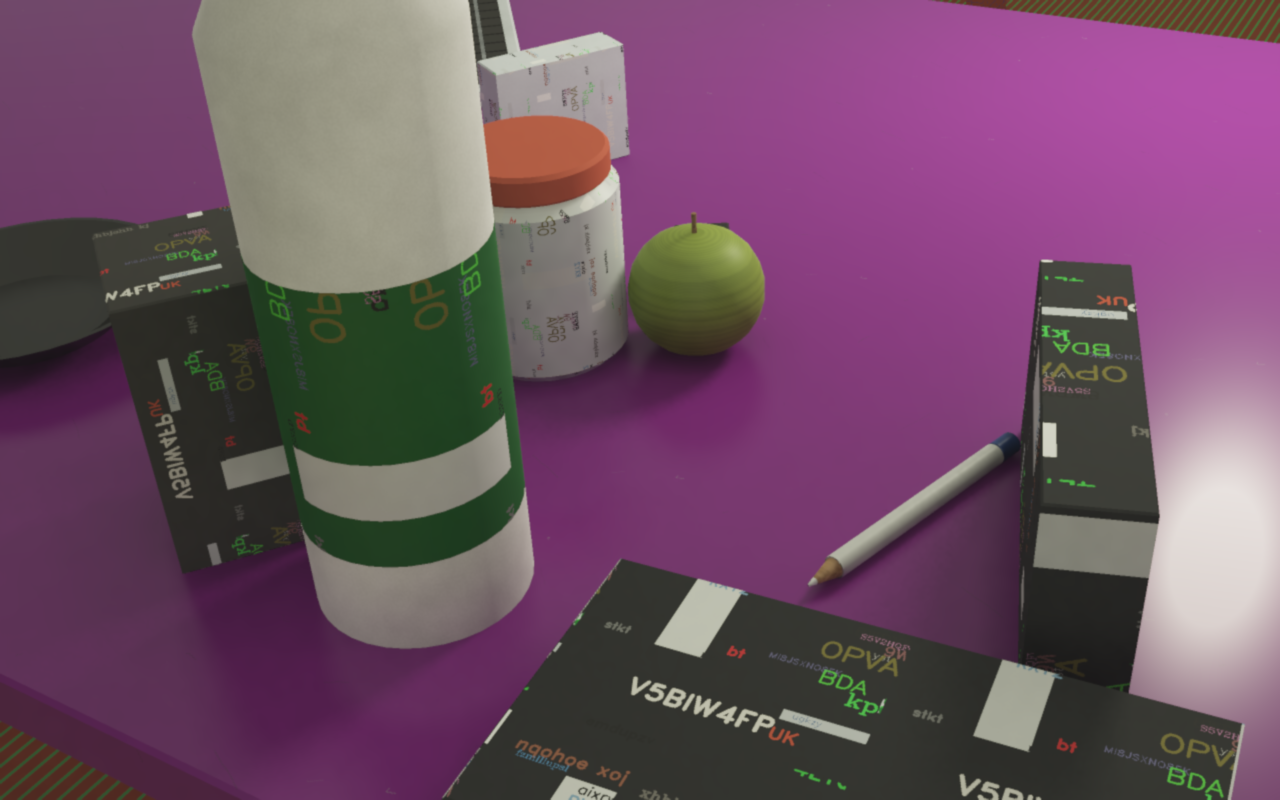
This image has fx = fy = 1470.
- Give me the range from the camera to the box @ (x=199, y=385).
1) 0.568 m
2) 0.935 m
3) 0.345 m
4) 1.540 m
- 1
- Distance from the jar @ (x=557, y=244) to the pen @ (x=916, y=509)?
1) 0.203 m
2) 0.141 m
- 1
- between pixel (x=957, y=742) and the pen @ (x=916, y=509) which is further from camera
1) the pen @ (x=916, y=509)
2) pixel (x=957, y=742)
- 1
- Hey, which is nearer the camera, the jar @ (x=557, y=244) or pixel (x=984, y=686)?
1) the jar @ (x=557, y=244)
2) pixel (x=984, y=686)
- 2
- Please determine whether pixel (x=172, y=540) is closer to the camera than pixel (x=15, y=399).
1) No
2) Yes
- 2
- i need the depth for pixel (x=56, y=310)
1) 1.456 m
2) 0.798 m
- 2
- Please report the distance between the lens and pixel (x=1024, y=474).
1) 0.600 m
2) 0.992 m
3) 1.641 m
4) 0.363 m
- 1
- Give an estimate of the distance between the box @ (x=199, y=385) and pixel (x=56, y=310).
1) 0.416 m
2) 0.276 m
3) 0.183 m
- 2
